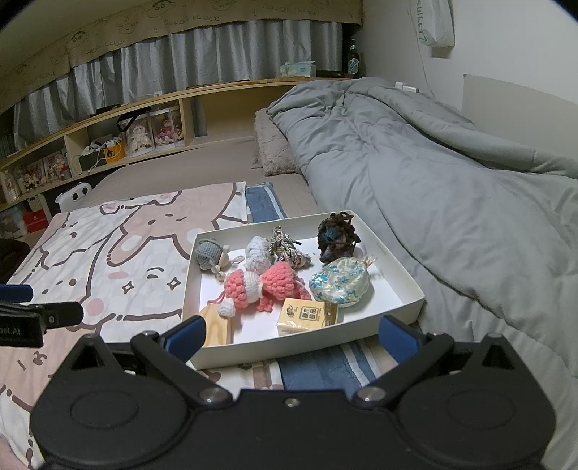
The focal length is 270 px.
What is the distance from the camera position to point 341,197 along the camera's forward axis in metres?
0.590

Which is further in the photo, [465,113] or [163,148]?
[163,148]

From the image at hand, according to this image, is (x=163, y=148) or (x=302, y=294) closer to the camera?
(x=302, y=294)

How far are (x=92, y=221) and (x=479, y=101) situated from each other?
1.310 metres

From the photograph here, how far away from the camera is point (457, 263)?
30.0 centimetres

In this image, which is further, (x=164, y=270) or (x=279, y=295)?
(x=164, y=270)

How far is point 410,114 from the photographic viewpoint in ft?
2.297

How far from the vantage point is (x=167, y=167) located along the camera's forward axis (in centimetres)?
100.2

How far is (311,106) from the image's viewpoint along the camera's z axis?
2.789 ft

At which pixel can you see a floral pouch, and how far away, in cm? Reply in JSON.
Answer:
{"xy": [339, 284], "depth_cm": 38.1}

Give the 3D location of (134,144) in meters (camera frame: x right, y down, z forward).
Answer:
(-0.837, -0.553, 1.137)

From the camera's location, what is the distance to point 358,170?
1.976 ft

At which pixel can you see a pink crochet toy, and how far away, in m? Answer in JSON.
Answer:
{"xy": [267, 280], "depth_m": 0.381}

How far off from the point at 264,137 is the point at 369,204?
0.610 metres

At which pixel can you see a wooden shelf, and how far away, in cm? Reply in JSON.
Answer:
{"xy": [187, 122], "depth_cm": 117.6}

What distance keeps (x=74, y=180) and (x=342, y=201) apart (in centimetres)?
146.7

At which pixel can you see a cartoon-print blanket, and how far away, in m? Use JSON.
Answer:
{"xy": [119, 260], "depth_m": 0.500}

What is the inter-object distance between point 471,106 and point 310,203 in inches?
27.14

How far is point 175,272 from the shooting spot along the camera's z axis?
0.478m

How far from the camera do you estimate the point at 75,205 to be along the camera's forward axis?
100.8 centimetres

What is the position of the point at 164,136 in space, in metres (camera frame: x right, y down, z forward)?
(-0.680, -0.595, 1.186)

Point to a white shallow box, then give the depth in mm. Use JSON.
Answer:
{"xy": [404, 286], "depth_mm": 378}

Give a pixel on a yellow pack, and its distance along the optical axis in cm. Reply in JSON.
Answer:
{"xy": [306, 313], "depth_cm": 34.6}
